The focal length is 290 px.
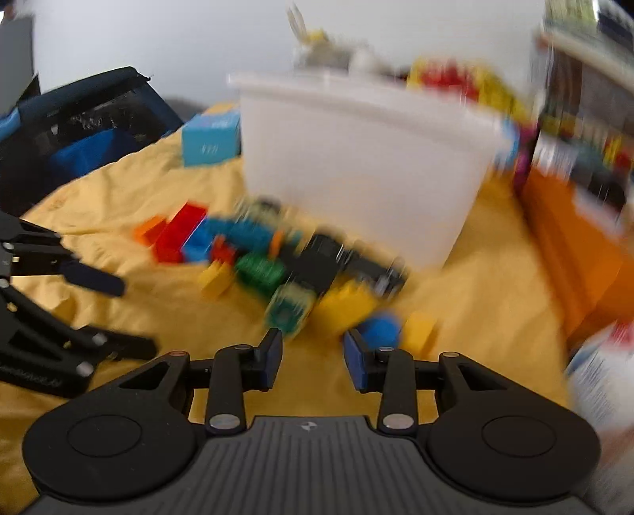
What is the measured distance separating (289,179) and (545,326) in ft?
0.893

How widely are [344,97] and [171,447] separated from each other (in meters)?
0.213

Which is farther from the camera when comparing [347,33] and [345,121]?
[347,33]

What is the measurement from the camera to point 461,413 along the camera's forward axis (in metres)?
0.056

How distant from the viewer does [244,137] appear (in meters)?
0.278

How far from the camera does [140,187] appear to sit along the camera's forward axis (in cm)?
30.6

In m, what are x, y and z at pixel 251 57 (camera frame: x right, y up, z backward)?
(-0.179, 0.604, -0.685)

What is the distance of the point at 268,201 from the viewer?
27.5cm

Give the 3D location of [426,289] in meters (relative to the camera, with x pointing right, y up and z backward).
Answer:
(0.092, -0.019, -0.227)

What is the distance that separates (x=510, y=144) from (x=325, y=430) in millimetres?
193

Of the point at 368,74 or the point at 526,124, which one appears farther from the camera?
the point at 368,74

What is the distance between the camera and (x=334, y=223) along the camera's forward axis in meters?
0.274

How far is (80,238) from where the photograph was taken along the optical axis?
0.759 ft

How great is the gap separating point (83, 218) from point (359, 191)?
29.8cm

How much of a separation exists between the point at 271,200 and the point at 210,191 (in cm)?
8.2

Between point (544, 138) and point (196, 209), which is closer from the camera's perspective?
point (196, 209)

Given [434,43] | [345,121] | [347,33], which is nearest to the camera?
[345,121]

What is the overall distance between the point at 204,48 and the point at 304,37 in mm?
444

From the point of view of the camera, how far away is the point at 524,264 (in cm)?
25.8

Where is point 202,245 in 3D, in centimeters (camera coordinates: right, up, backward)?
(-8.8, 1.7, -22.3)

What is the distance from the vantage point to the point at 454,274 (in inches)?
9.42

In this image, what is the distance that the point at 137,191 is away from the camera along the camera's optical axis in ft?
0.982

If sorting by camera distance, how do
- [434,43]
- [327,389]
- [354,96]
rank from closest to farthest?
[327,389] < [354,96] < [434,43]
